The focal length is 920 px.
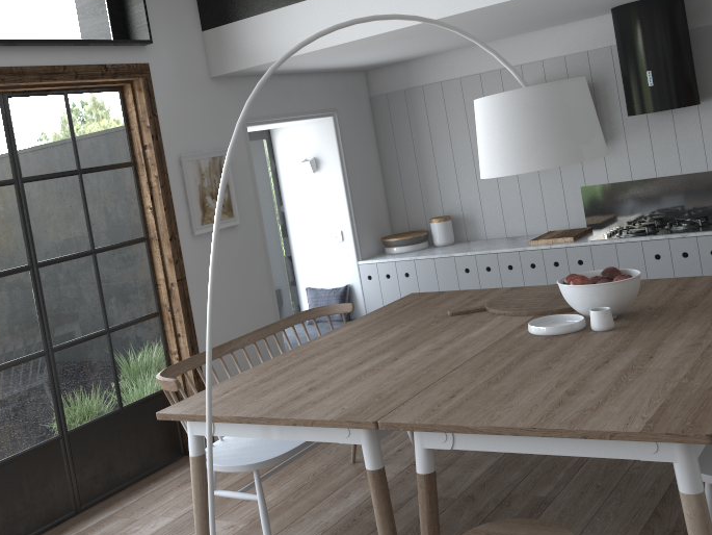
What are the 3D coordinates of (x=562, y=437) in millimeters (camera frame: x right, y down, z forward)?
(545, 447, 2569)

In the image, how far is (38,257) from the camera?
449 centimetres

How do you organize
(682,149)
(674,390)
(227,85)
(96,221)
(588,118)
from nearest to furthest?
(674,390) → (588,118) → (96,221) → (227,85) → (682,149)

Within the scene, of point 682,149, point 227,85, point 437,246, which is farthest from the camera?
point 437,246

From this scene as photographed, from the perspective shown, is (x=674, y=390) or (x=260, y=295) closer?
(x=674, y=390)

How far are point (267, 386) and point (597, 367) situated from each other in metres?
1.18

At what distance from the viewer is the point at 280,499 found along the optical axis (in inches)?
175

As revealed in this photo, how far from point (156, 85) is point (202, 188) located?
66cm

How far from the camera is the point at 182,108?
5.26m

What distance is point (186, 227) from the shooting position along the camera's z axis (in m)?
5.23

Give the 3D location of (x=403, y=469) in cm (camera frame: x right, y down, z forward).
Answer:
(23, 97, 461)

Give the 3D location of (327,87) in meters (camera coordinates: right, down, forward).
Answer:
(-0.20, -1.30, 6.61)

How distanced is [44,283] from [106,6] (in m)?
1.62

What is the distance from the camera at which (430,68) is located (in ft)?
22.4

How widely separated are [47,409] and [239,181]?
1.89 meters

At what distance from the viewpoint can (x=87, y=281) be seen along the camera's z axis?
4751 millimetres

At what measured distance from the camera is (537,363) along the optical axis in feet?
10.7

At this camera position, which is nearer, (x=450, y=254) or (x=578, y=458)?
(x=578, y=458)

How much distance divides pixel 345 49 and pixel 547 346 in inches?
99.1

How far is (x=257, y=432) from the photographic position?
3.21 m

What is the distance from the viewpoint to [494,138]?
129 inches

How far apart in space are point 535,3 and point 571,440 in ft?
9.39
